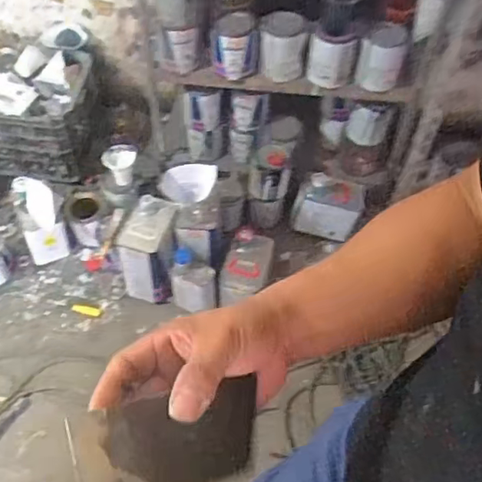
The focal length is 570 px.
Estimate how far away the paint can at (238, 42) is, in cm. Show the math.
Opposite edges: (234, 11), (238, 81)
Actual size ≈ 17.4 cm
Size in the image = √((238 - 234)² + (81 - 11)²) = 70 px
Distance = focal length · actual size / size in the image = 570 · 17.4 / 70 = 141.7 cm
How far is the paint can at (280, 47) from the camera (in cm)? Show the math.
Opposite edges: (284, 10), (284, 83)
Actual size ≈ 18.5 cm
Size in the image = 83 - 10 = 73 px
Distance = focal length · actual size / size in the image = 570 · 18.5 / 73 = 144.5 cm
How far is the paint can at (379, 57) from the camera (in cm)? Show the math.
Opposite edges: (389, 23), (375, 93)
Actual size ≈ 18.1 cm
Size in the image = √((389 - 375)² + (93 - 23)²) = 71 px
Distance = focal length · actual size / size in the image = 570 · 18.1 / 71 = 145.3 cm
